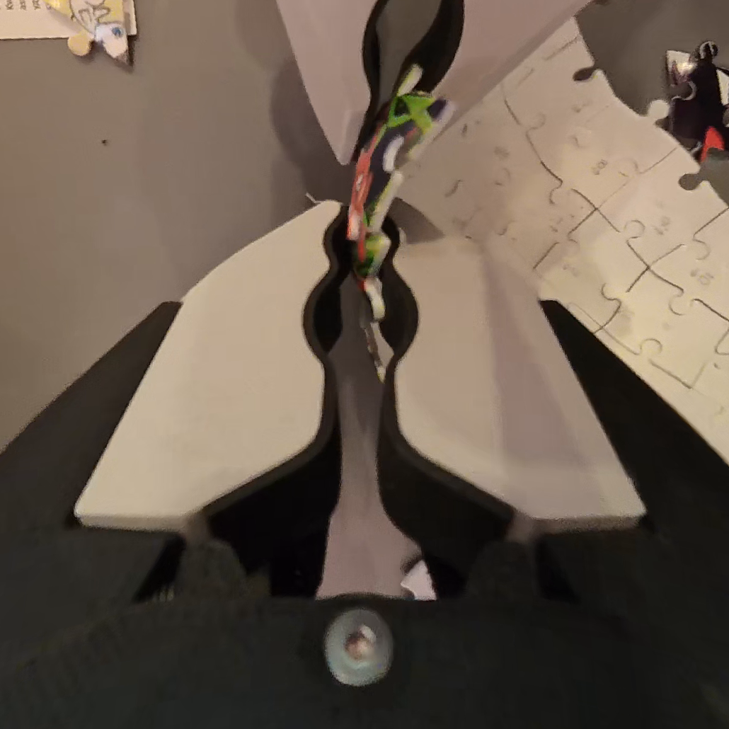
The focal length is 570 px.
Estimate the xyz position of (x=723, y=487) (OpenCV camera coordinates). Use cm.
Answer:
(4.1, 1.3, 7.0)

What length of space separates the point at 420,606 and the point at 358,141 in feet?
0.282

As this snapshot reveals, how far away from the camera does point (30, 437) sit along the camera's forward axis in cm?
7.5

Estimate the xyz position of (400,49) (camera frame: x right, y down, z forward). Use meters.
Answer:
(0.011, -0.095, 0.157)

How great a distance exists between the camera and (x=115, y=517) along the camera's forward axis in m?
0.067

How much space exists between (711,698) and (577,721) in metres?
0.011

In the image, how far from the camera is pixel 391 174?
0.097 m

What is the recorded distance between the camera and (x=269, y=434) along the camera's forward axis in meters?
0.075

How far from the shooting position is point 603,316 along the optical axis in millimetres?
170

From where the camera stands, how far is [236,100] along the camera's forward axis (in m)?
0.155

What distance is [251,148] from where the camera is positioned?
0.160 metres

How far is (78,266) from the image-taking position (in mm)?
163

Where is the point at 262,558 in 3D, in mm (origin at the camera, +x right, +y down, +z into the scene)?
(-13, 23, 79)

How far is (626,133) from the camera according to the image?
0.160 m
